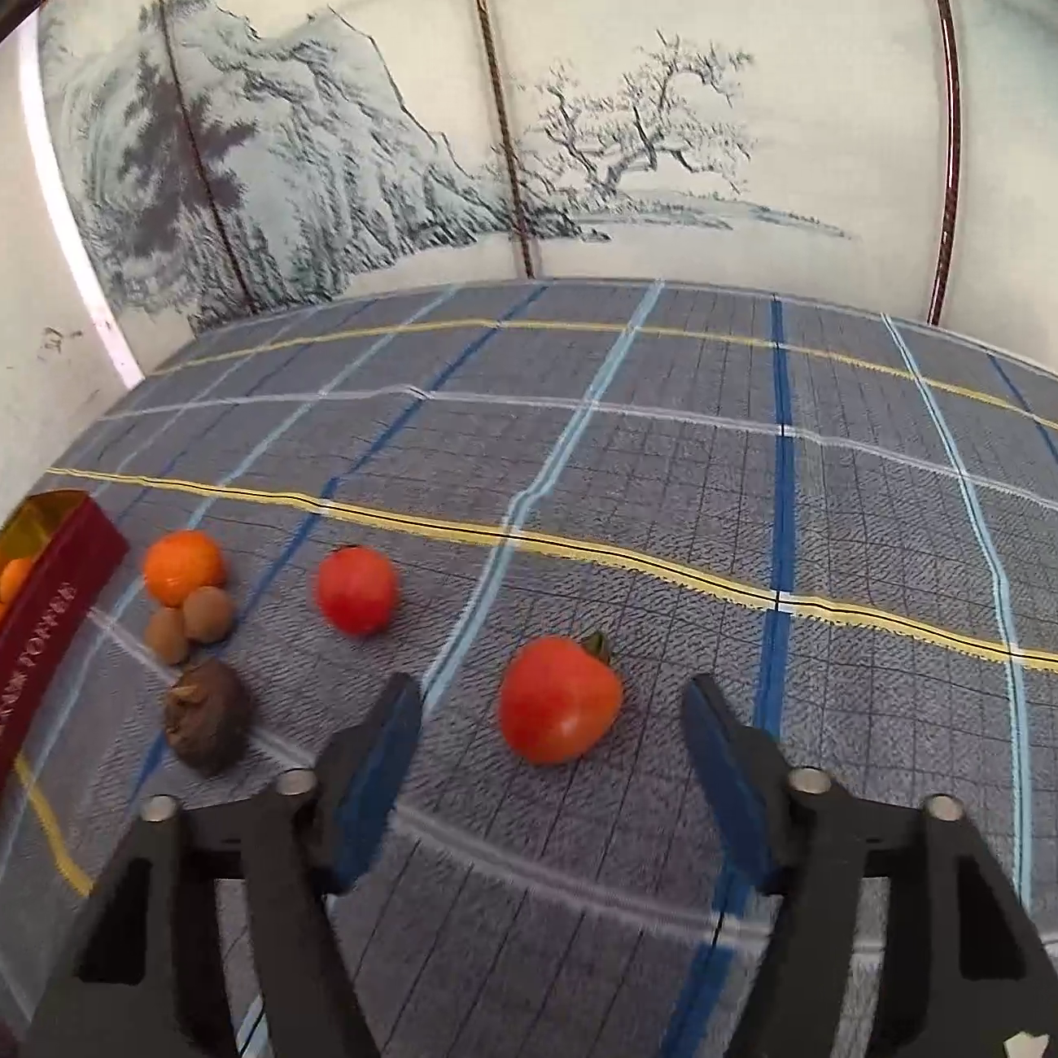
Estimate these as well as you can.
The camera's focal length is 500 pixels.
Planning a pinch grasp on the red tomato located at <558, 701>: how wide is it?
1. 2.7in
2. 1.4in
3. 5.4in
2
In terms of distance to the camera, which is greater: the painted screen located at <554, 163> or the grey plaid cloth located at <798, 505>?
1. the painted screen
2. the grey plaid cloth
1
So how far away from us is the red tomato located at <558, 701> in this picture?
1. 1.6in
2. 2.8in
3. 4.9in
3
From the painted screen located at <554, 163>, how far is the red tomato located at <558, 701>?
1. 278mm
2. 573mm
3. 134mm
2
